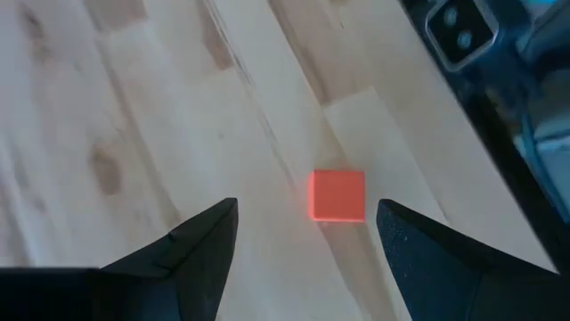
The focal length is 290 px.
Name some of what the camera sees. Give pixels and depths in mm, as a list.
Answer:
- red-orange cube (338, 195): 167 mm

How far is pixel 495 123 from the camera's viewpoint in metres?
0.209

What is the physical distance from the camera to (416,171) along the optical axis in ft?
0.664

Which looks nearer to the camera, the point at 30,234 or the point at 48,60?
the point at 30,234

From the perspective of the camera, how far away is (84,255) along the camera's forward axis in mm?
188

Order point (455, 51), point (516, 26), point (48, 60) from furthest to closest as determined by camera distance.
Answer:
1. point (48, 60)
2. point (455, 51)
3. point (516, 26)

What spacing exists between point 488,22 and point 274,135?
0.468 feet

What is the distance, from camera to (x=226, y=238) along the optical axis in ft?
0.298

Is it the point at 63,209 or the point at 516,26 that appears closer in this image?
the point at 516,26

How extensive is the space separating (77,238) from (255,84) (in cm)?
16.0

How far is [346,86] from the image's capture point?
21.1 centimetres

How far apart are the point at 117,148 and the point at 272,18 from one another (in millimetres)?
149

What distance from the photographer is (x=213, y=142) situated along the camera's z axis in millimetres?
203

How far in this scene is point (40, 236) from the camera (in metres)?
0.190

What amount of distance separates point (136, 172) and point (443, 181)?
214 millimetres

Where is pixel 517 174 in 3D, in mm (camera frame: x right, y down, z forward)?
(164, 8, 204)

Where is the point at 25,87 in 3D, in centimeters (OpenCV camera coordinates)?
(-19.0, -5.5, 20.7)

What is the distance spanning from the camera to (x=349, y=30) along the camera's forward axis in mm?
219
